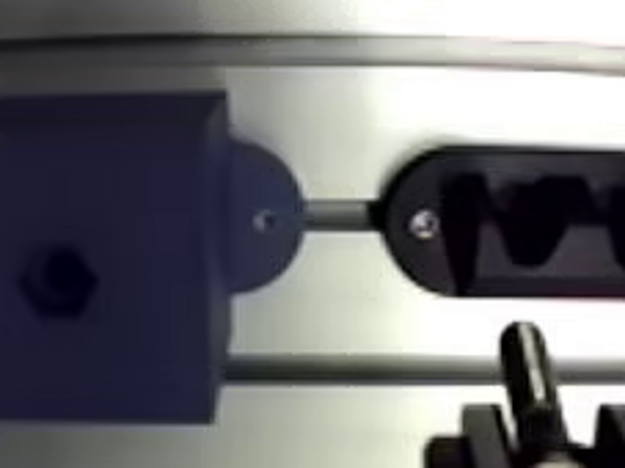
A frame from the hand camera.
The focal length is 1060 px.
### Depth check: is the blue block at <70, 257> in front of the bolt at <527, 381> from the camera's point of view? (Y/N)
N.

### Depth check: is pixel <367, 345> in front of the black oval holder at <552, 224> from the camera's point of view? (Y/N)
N.

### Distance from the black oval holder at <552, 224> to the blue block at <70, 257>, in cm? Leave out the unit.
12.6

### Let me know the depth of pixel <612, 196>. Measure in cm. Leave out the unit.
29.8

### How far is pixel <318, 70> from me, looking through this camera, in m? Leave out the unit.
0.306

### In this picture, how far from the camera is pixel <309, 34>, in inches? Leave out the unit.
12.0

